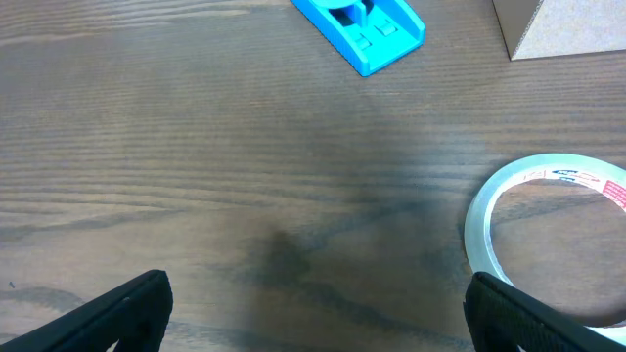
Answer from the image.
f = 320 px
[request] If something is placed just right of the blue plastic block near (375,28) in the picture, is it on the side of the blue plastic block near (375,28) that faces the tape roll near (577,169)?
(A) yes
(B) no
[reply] A
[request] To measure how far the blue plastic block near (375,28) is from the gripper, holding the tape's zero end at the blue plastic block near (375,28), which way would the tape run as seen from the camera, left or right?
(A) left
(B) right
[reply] A
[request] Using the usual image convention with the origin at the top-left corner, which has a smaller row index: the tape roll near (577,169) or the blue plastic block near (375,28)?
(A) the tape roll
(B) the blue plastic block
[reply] B
